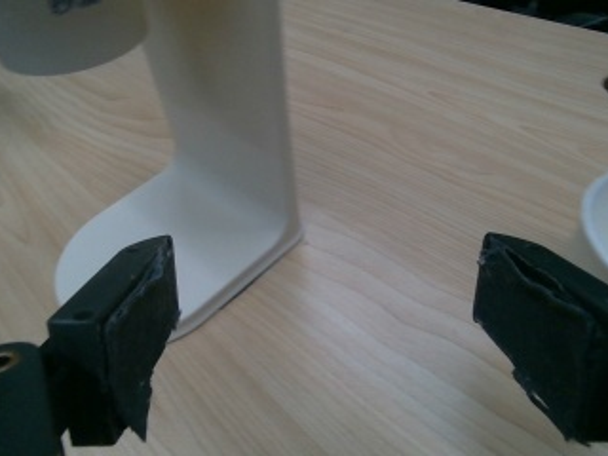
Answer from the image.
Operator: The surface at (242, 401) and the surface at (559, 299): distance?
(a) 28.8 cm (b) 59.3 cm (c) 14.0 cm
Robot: (c) 14.0 cm
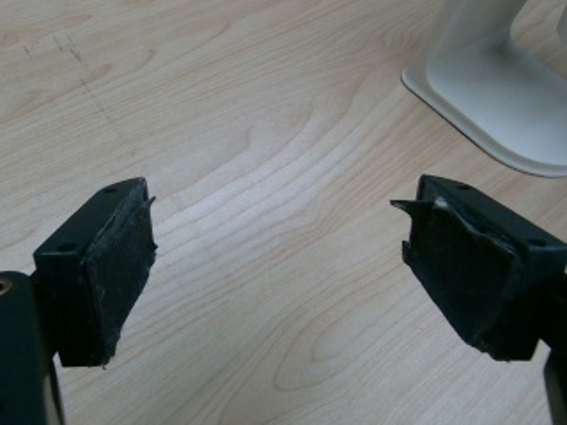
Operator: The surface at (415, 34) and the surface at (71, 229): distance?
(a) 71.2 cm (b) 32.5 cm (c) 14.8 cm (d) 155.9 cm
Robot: (b) 32.5 cm
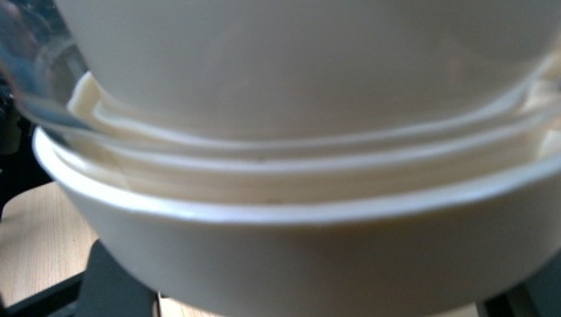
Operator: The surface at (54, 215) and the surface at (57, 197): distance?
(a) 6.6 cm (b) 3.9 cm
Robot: (b) 3.9 cm
